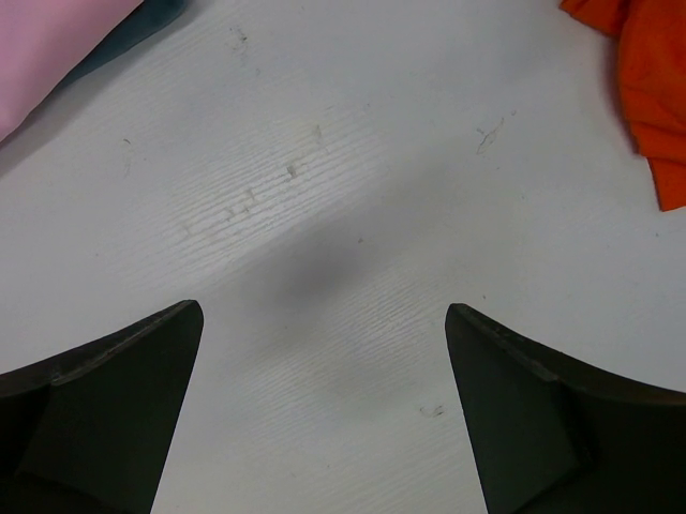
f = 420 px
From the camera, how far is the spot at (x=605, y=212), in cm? around 28 centimetres
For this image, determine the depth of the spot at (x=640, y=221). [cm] around 29 centimetres
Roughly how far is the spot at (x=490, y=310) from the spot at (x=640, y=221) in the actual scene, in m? around 0.12 metres
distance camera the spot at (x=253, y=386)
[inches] around 11 inches
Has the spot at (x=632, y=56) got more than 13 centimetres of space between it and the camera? yes
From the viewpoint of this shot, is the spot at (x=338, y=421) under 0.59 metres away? yes
